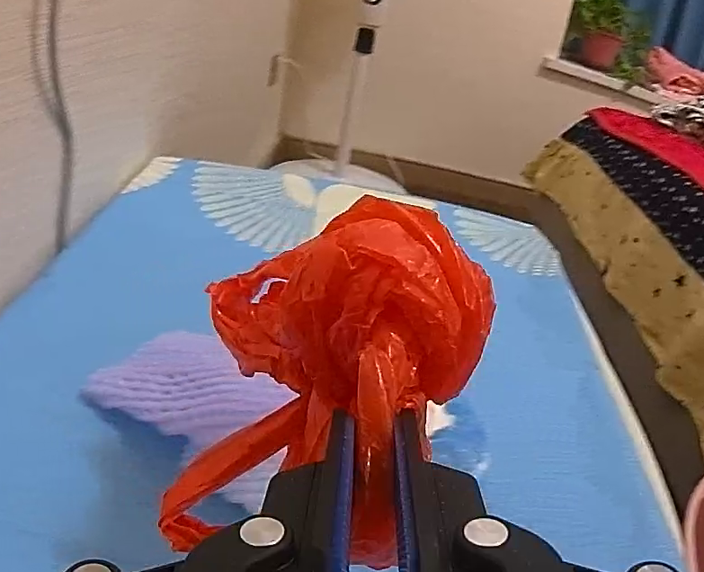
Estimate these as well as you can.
- the point at x=575, y=105 vs the point at x=555, y=203 depth delta: 40.7 centimetres.
- depth to the point at x=570, y=424: 35.7 centimetres.
- the point at x=97, y=159 z distance from camera: 47.9 centimetres.
- the point at x=601, y=74 or the point at x=552, y=223 farther away: The point at x=601, y=74.
